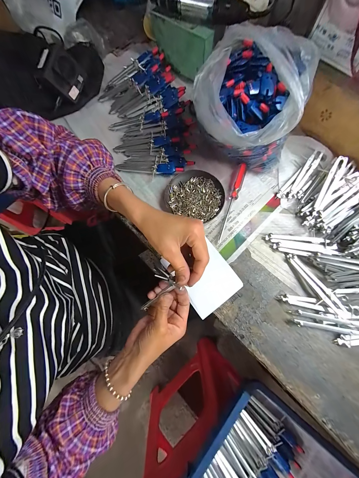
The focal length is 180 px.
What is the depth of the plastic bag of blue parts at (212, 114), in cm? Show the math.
Edge pixels: (248, 23), (248, 156)
Real size across the line of sight: about 25.0 cm
Size in the image = 156 - 23 = 133 px
Depth = focal length * real size / size in the image = 180 * 25.0 / 133 = 33.8 cm
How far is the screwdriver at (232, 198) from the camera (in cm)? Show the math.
Edge pixels: (243, 163), (218, 244)
Real size across the line of sight: about 17.1 cm
Size in the image = sqrt((243 - 218)^2 + (244 - 163)^2) = 85 px
Depth = focal length * real size / size in the image = 180 * 17.1 / 85 = 36.2 cm
